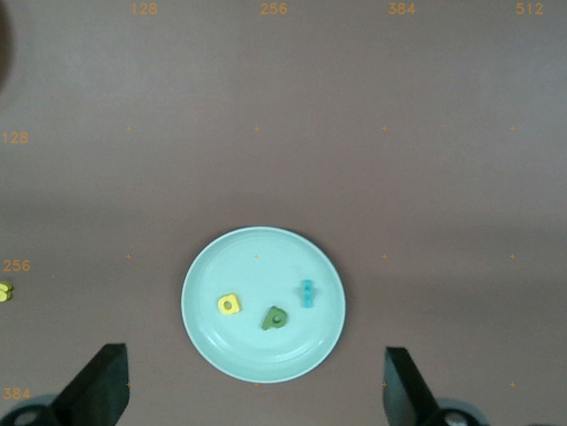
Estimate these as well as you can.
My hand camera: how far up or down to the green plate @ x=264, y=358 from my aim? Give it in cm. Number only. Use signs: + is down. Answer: +19.0
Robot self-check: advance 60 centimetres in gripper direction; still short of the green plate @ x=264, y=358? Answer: No.
